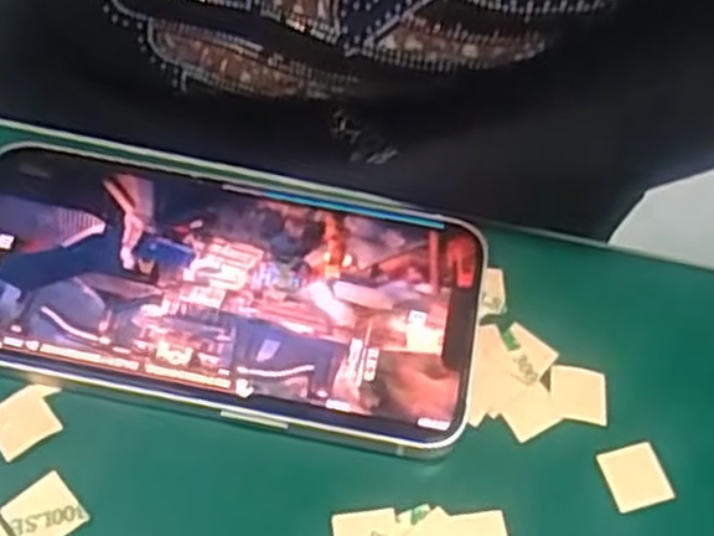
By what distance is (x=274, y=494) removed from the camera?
22.7 cm

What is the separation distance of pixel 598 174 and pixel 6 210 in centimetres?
16.2

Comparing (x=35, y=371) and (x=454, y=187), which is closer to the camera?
(x=35, y=371)

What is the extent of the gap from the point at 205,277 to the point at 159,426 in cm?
4.2

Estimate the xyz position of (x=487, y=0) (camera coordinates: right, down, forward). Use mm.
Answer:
(32, -65, 226)

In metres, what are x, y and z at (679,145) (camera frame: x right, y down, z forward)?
(0.080, -0.030, 0.233)

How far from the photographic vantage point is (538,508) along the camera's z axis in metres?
0.231

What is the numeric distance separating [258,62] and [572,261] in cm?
10.8

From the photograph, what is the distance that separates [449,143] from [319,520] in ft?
0.397

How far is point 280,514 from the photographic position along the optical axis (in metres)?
0.225

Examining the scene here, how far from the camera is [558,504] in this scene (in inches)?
9.16

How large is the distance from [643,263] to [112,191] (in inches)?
6.05

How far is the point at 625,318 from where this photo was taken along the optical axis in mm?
261

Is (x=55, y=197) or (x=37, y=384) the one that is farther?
(x=55, y=197)

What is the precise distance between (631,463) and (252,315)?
105mm

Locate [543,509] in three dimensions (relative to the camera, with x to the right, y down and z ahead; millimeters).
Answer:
(46, 59, 231)

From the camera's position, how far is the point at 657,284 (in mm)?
267

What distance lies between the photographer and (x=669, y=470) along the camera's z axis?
0.241 m

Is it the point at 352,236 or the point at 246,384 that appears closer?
the point at 246,384

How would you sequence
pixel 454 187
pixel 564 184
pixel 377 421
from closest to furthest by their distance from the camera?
pixel 377 421 < pixel 564 184 < pixel 454 187

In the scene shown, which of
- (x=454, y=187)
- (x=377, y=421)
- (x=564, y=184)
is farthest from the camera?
(x=454, y=187)

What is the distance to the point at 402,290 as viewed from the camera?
0.253m

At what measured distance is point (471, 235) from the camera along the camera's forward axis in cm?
26.3
